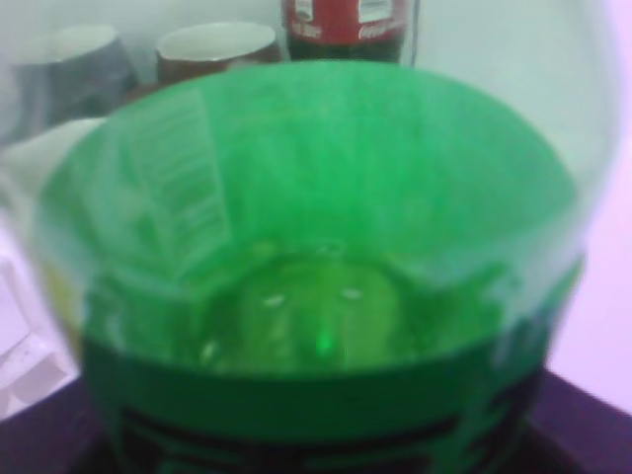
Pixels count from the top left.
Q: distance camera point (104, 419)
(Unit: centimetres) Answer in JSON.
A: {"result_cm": 6.8}
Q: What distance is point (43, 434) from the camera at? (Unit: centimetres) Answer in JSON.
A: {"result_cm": 6.4}
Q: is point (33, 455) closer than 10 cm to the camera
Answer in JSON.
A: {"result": true}
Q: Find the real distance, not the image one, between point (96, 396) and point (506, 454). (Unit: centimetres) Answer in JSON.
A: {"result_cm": 6.0}
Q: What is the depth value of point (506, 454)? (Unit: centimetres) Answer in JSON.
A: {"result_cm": 6.3}
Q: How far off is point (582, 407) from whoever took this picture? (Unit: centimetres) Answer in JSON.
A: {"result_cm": 6.9}
